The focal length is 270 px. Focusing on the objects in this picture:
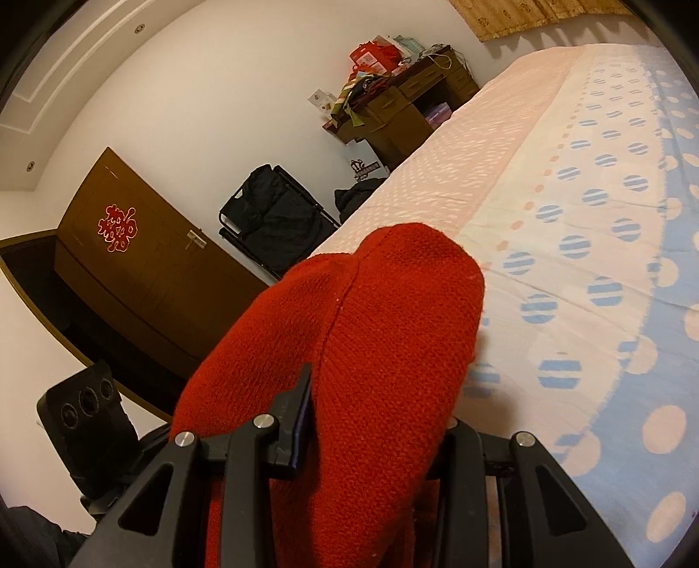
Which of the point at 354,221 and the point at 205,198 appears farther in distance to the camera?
the point at 205,198

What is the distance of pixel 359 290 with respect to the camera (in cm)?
10.5

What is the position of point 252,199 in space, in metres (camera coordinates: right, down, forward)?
(-0.650, -0.664, 1.569)

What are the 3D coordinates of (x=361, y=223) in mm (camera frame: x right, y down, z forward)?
(16, -141, 473)

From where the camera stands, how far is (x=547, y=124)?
257 millimetres

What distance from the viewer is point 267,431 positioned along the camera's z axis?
0.072 metres

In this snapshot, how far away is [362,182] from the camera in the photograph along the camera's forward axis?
1.746m

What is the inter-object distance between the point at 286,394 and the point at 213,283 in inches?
71.36

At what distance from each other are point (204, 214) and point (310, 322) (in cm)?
186.0

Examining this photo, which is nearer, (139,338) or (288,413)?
(288,413)

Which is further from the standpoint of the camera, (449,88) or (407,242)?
(449,88)

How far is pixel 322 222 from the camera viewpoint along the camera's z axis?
5.691ft

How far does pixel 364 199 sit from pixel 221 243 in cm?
102.4

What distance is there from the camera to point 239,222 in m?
1.608

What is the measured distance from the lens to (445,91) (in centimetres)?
143.9

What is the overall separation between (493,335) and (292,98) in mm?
2100

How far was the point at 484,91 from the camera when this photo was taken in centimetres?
53.8
